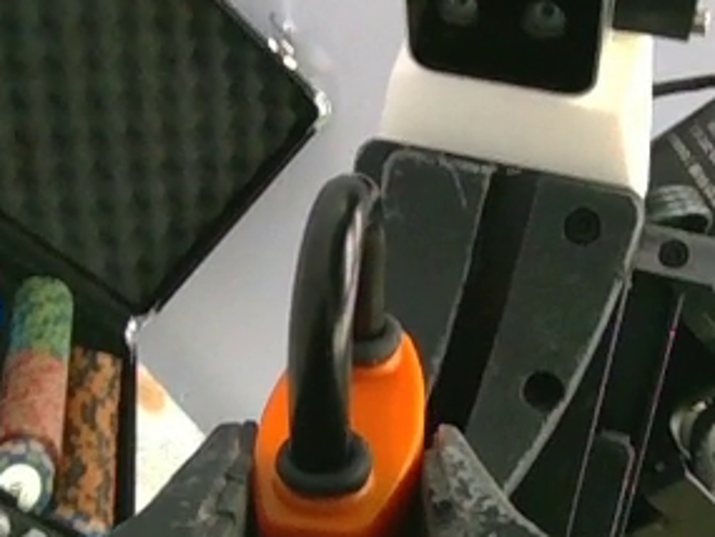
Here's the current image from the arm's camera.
Depth of the spot at pixel (515, 81) from the viewer? Use cm. Roughly is fine.
23cm
Let me know whether the spot at pixel (701, 287) is farther from the camera than 10cm.
yes
Estimate the distance from the camera to the spot at pixel (630, 101). Use cm. Roughly is fine.
23cm
